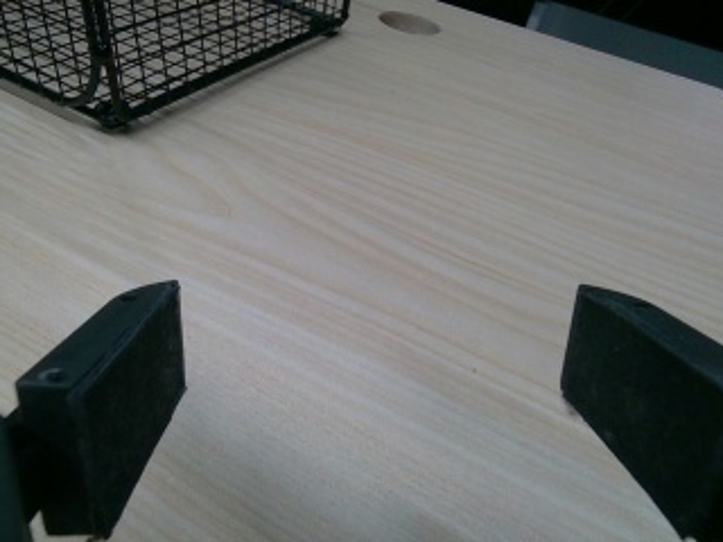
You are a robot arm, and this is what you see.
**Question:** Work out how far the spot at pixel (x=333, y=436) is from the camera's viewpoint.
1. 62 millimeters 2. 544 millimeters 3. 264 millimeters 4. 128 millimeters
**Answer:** 4.

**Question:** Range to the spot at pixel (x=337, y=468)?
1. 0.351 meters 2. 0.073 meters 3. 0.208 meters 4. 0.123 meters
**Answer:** 4.

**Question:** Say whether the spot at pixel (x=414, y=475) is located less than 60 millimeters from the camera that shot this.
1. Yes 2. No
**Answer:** 2.

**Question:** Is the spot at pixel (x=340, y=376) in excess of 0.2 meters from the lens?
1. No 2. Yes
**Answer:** 1.

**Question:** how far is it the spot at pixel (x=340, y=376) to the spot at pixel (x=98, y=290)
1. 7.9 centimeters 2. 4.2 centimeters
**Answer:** 1.

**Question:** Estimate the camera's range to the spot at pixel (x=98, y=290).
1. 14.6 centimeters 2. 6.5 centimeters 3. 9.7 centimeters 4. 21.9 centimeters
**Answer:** 1.

